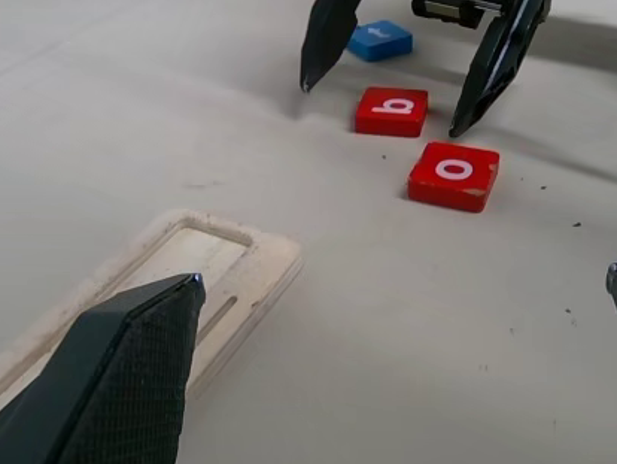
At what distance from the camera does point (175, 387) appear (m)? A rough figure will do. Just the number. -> 0.09
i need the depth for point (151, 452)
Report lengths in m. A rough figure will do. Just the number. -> 0.08
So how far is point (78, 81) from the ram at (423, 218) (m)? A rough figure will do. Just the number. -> not visible
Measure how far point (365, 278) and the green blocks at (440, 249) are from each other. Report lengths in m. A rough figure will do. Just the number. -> not found
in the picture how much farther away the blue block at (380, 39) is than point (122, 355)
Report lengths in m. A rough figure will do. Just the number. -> 0.26
